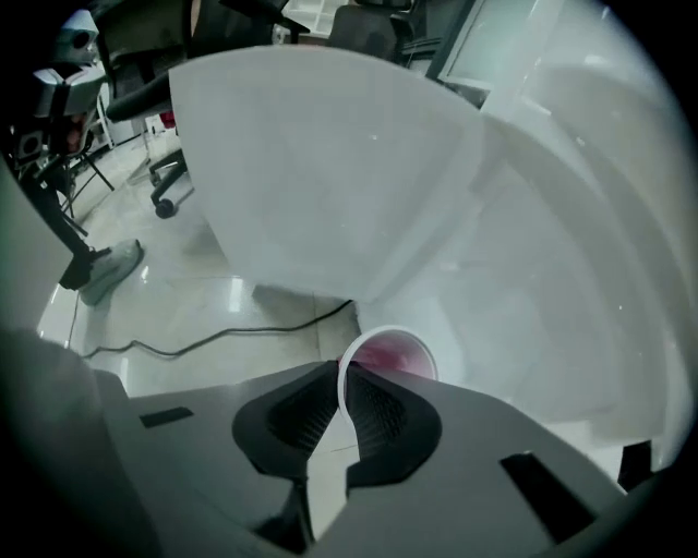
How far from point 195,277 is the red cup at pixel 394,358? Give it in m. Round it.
roughly 0.46 metres
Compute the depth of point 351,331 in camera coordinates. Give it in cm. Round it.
I'd estimate 36 centimetres.
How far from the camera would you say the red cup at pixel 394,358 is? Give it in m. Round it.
Maybe 0.12 metres.
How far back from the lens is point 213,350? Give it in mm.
257 millimetres.
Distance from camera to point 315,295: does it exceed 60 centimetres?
nope
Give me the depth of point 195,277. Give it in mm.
It's roughly 321 millimetres from the lens.
